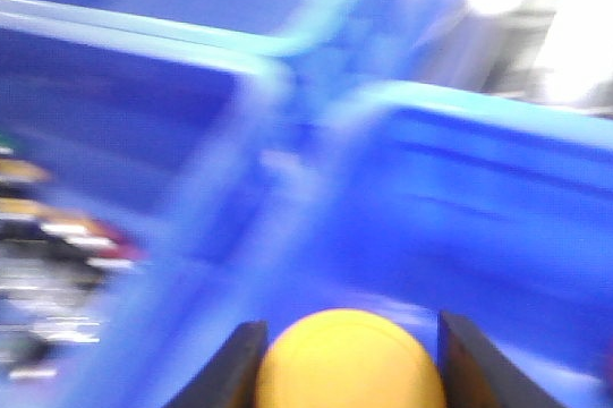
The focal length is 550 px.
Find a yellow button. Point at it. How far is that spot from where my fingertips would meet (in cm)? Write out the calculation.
Where the fingertips would meet: pixel (353, 360), depth ≈ 11.7 cm
Yellow button: pixel (351, 402), depth ≈ 9.4 cm
Ahead = object depth − fingertip depth = 9.4 − 11.7 = -2.3 cm
Right of the fingertips ≈ 0.0 cm
Down from the fingertips ≈ 0.1 cm
Distance = √(ahead² + right² + down²) = √((-2.3)² + 0.0² + 0.1²) = 2.3 cm
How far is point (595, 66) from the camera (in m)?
0.452
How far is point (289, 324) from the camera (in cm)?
24.7
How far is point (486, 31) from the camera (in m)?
0.491
